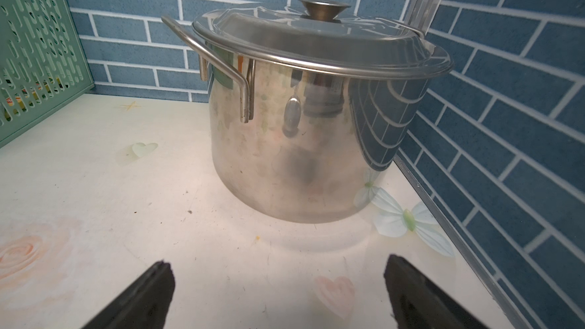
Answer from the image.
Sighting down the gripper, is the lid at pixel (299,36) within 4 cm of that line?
No
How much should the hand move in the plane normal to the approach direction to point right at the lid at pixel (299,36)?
Right: 2.0 cm and up: 7.7 cm
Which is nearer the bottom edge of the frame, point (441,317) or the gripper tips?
Point (441,317)
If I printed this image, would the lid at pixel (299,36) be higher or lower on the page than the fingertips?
Higher
